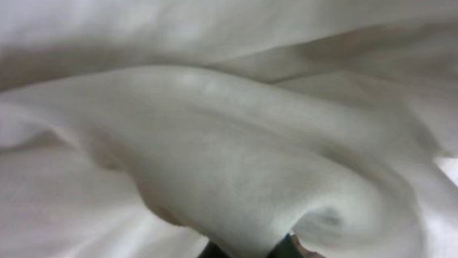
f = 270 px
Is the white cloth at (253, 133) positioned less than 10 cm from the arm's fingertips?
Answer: Yes
